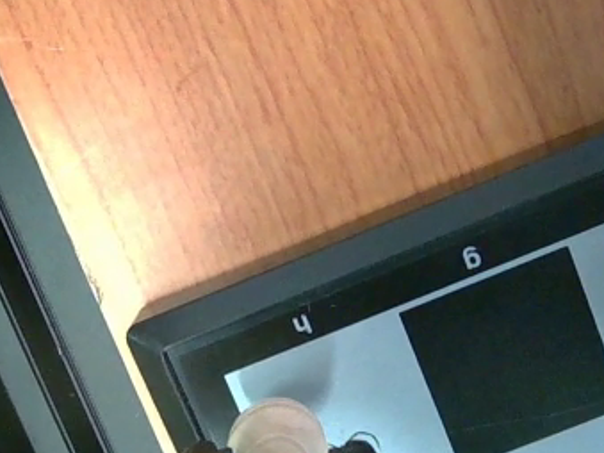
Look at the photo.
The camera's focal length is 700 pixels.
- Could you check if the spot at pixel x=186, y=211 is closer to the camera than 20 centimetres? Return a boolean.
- True
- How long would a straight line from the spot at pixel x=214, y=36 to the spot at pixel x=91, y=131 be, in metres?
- 0.030 metres
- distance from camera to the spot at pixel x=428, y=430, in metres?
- 0.126 metres
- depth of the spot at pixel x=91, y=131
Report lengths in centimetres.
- 13.4 centimetres
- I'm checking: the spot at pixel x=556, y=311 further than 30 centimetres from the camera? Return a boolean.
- False
